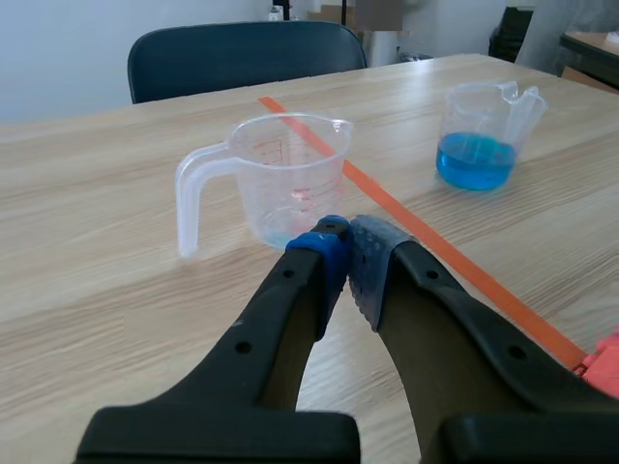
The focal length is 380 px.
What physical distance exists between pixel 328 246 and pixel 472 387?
1.98 inches

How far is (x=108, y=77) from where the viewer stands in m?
1.411

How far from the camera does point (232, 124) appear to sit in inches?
20.58

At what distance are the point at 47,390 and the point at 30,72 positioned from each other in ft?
4.853

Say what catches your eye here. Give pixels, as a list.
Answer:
- blue beaker (481,133)
- empty beaker (280,176)

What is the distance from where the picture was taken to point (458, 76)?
2.313 feet

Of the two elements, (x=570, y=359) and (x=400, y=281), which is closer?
(x=400, y=281)

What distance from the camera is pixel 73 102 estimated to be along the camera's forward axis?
1.384 metres

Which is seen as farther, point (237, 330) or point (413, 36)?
point (413, 36)

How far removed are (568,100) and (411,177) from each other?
40.0 centimetres

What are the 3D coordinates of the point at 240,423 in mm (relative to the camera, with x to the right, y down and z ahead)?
(-9, 22, 45)

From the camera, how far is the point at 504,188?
0.400 m

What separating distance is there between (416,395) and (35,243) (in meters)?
0.354

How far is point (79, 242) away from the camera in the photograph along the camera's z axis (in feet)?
1.073

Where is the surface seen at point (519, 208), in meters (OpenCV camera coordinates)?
(0.204, -0.030, 0.372)

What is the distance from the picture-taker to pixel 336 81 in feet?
2.204

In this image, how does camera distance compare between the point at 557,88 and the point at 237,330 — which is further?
the point at 557,88

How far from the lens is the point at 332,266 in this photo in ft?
0.358
